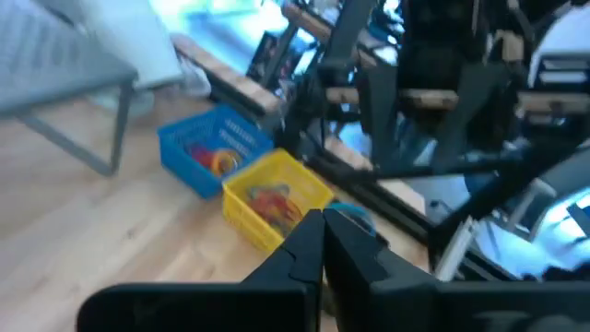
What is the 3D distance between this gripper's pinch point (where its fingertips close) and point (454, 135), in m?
0.103

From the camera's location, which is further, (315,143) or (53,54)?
(315,143)

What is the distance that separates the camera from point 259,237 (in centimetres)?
38.6

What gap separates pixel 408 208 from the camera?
634 millimetres

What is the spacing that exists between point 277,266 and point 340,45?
0.486 meters

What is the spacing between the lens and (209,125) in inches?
19.80

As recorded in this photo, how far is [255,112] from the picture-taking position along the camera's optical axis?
64.0cm

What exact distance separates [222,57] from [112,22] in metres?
2.573

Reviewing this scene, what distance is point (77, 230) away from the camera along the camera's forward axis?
31.0 cm

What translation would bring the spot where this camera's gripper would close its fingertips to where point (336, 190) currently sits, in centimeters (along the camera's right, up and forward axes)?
(7.0, -2.4, 48.9)

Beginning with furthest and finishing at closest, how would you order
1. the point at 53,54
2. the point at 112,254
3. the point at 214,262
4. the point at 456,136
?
the point at 214,262 > the point at 112,254 > the point at 53,54 > the point at 456,136

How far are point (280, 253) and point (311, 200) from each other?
1.419ft

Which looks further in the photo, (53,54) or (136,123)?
(136,123)

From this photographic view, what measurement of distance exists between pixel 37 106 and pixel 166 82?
0.740 ft

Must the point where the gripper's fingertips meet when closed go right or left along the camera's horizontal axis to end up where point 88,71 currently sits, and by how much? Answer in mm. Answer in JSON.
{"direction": "left", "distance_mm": 193}

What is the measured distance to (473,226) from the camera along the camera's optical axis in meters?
0.543

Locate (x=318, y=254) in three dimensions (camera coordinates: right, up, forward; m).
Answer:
(0.005, -0.020, 0.071)

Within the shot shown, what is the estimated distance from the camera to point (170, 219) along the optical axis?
1.222 ft

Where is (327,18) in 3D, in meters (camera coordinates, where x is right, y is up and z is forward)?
(0.202, 0.982, 1.944)

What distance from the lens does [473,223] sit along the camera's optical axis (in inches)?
21.39

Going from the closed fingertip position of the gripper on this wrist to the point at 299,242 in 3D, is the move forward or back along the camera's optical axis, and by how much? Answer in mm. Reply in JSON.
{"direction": "back", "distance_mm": 33}

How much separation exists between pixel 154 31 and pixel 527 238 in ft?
7.782

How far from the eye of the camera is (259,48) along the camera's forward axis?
2483 mm

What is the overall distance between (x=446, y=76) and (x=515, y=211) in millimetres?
2177

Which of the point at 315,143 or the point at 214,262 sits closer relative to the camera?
the point at 214,262

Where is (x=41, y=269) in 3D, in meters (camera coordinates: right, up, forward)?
(-0.234, -0.092, 0.270)

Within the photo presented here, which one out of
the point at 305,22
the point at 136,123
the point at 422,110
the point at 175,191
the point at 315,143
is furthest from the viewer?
the point at 305,22
